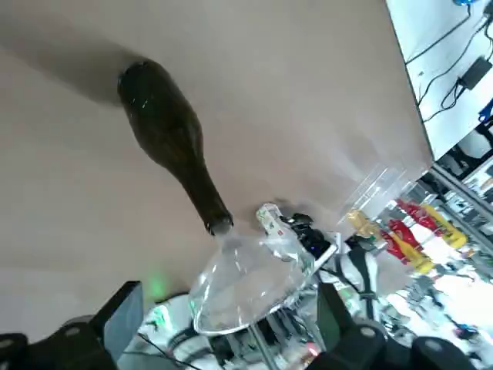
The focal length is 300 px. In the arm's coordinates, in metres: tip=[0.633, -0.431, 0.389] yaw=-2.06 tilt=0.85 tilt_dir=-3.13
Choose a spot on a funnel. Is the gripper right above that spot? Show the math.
Funnel: pixel (246, 280)
Spot straight below the gripper: (98, 32)
Gap right in the picture ~ 0.032 m
Gap up in the picture ~ -0.119 m
Picture right, in the arm's axes = (cos(yaw), sin(yaw)) = (cos(-2.06), sin(-2.06)) = (-0.470, -0.883)
Picture up, in the arm's axes = (-sin(yaw), cos(yaw)) = (0.883, -0.470)
Move = gap right * picture right + gap up * picture up = 0.032 * (-0.470, -0.883) + (-0.119) * (0.883, -0.470) = (-0.120, 0.028) m
New position = tip + move = (0.633, -0.431) + (-0.120, 0.028) = (0.513, -0.403) m
Distance to move = sqrt((-0.120)**2 + 0.028**2) = 0.123 m
Lined up (within 0.02 m)? 0.123 >= 0.02, so no
